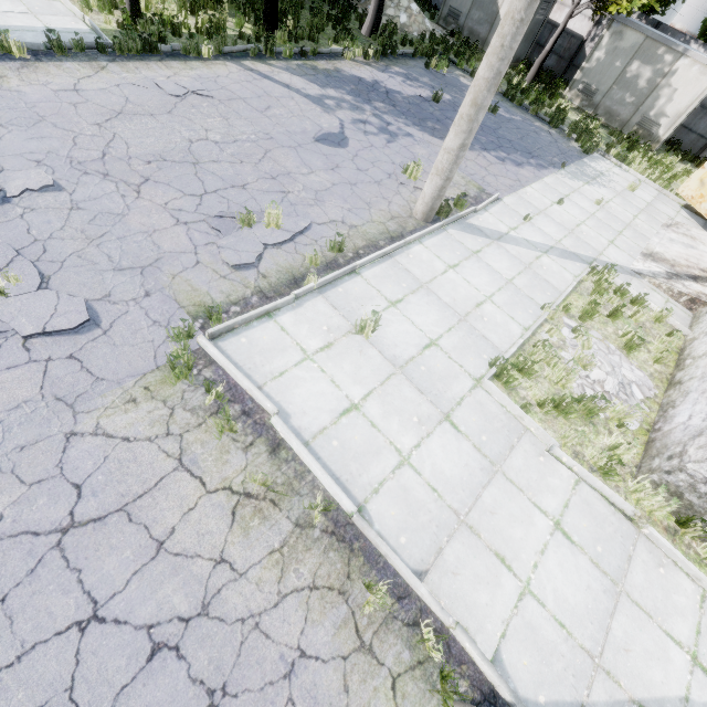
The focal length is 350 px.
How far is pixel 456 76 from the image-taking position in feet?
52.5

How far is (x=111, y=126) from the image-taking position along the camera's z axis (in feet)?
23.6

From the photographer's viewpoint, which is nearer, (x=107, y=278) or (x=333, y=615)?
(x=333, y=615)

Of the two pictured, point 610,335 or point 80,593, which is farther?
point 610,335

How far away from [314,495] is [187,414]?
6.02 ft

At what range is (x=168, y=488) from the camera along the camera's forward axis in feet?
12.6

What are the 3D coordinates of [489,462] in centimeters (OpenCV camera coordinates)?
(196, 156, 508)

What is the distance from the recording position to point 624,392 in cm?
670

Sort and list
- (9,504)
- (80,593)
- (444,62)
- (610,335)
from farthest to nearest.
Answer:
(444,62) → (610,335) → (9,504) → (80,593)

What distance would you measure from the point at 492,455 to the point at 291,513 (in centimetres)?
298

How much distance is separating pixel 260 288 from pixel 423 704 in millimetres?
5491

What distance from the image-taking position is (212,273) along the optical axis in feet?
18.7

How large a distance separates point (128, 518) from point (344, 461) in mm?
2377

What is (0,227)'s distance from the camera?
5.16m

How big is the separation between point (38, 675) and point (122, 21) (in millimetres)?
13821

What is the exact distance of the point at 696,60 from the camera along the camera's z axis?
49.9 ft

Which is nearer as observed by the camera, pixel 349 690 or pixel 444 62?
pixel 349 690

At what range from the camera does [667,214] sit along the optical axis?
42.7 ft

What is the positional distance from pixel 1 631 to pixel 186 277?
14.3 ft

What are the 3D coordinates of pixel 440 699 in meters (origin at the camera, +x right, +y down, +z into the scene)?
(0.84, 3.36, 3.43)

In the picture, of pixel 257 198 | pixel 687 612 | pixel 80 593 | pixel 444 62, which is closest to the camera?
pixel 80 593

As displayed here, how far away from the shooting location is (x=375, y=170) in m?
9.06

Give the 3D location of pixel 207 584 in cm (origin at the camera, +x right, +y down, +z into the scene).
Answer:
(-143, 227, 346)
